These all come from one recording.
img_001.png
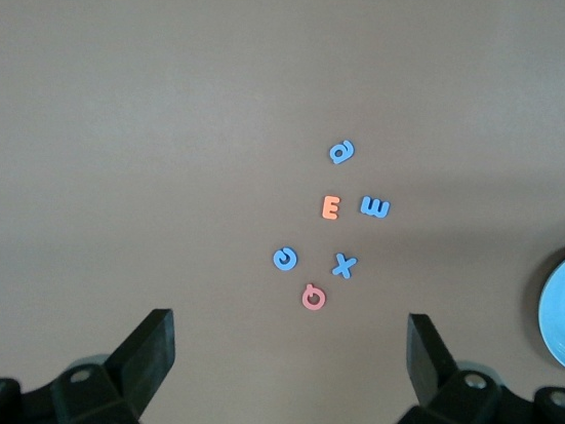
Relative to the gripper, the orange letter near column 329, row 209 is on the right.
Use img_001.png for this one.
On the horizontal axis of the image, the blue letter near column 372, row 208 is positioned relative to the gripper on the right.
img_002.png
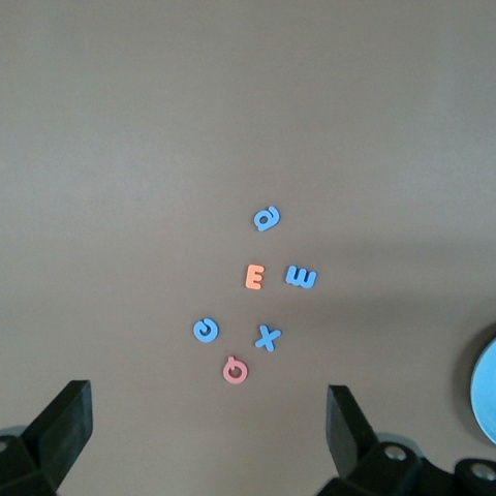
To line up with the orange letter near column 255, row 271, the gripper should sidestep right.
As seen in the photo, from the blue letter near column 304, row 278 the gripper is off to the left.
